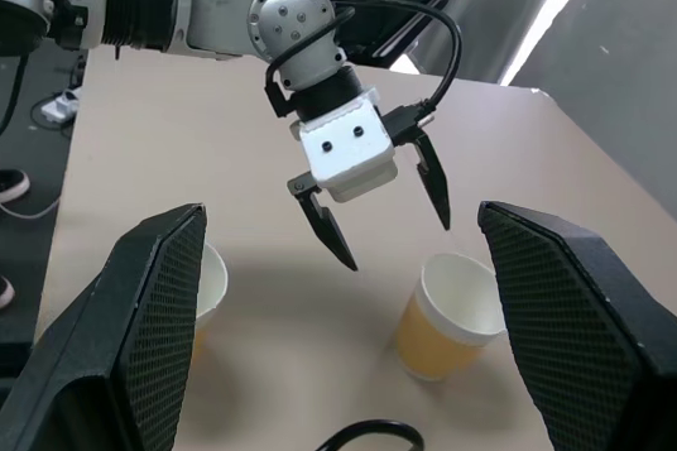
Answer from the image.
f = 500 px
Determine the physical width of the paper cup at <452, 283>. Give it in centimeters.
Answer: Roughly 6.2 cm.
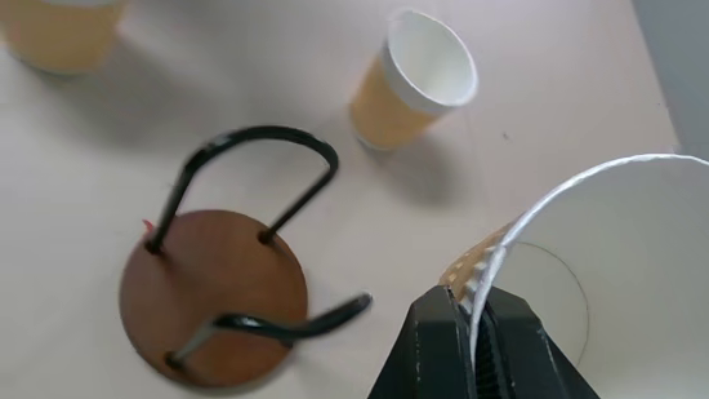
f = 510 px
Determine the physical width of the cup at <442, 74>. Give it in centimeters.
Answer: Roughly 6.3 cm.
